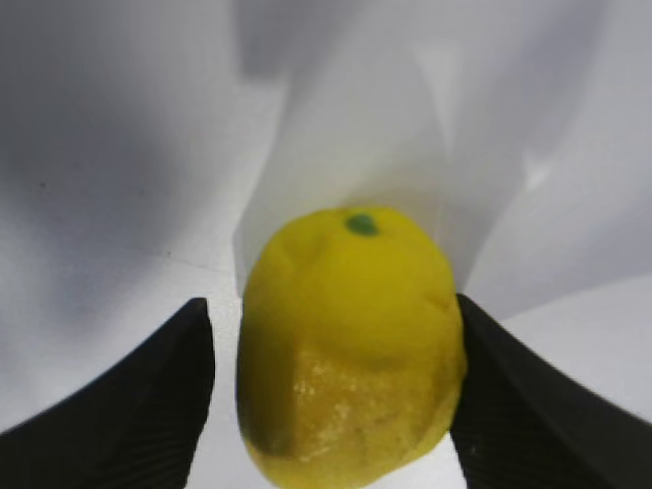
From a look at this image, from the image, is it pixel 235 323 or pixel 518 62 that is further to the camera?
pixel 235 323

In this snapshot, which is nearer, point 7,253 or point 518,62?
point 518,62

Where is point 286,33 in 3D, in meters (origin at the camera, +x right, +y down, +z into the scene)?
(-0.009, -0.040, 0.103)

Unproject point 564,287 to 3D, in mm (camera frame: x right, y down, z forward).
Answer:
(55, 14, 117)

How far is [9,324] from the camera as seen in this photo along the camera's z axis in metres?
0.153

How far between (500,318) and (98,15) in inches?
4.46

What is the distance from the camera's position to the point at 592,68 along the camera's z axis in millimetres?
98

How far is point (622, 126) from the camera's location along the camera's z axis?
0.101 m

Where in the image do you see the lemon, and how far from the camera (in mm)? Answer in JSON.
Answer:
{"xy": [346, 305], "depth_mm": 94}

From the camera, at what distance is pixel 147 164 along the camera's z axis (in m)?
0.123

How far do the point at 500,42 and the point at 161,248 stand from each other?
95mm

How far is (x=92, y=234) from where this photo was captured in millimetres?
133

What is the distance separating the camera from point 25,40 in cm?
10.8

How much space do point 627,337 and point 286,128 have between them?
94 mm

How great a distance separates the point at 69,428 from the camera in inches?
2.75

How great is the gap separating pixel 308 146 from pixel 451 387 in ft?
0.195

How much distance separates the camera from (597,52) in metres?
0.097
